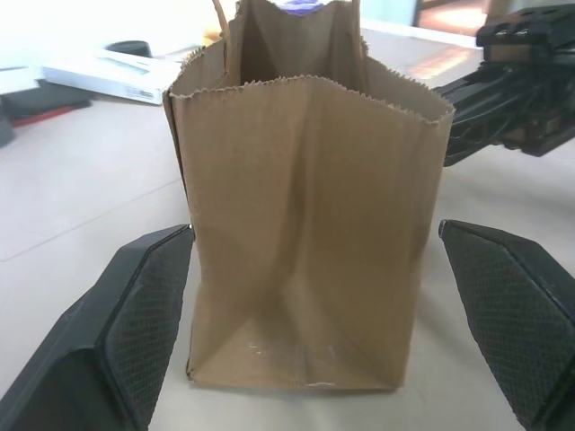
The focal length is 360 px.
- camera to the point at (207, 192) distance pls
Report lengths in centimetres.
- 11.0 cm
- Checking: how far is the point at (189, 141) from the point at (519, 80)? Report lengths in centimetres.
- 15.3 cm
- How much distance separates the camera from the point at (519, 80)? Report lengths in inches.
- 6.3 in
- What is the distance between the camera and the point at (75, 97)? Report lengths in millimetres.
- 444 mm
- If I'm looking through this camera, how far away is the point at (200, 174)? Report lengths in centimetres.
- 10.6 cm
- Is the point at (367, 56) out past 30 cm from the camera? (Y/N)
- N
